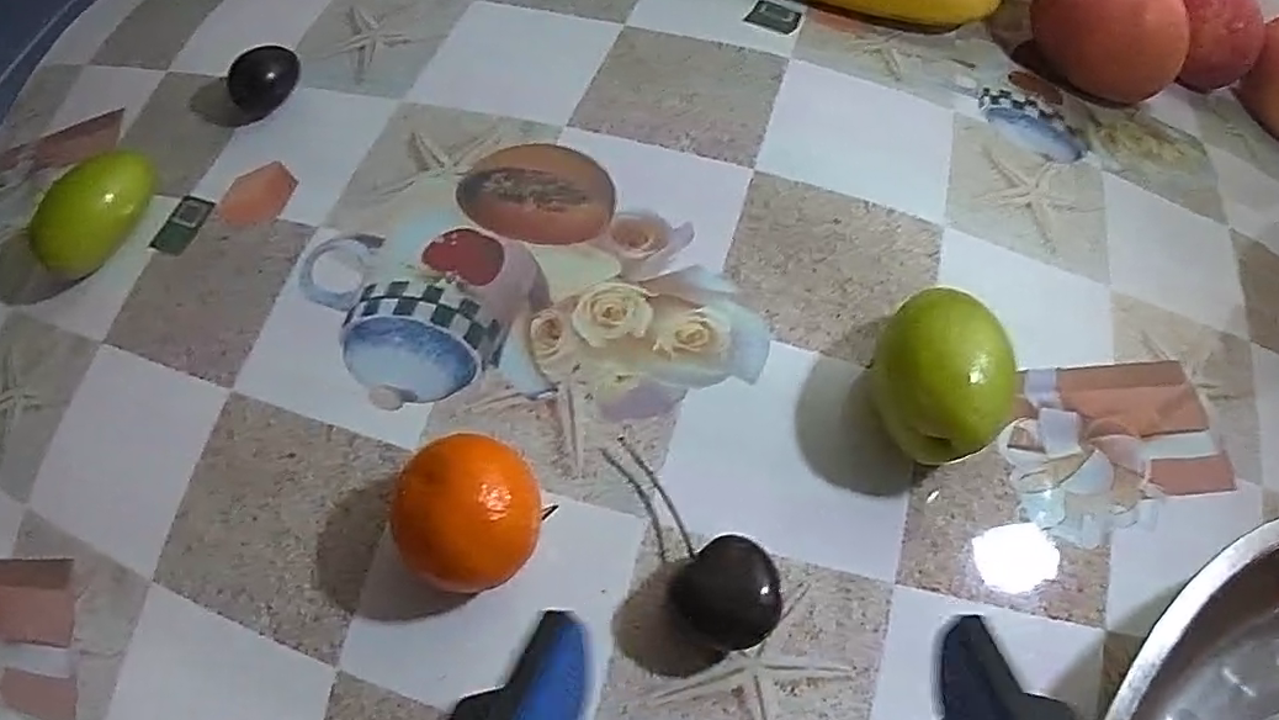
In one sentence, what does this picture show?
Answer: Various pieces of fruit sit on a table with a checkered, decorated covering, with two gripper fingers reaching in from the bottom edge.
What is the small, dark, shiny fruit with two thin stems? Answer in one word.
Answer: Cherry
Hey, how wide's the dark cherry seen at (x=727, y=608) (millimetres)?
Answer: 26
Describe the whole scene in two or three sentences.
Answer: A table covered in a beige and white checkered pattern with printed starfish, roses and a teacup holds scattered round fruits in green, orange and dark colours. More reddish-orange fruits and something yellow are partly visible at the top right, and the rim of a metal container shows at the bottom right. Two dark gripper tips, one with a blue face, poke in from the bottom.
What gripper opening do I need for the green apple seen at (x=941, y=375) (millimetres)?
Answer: 42
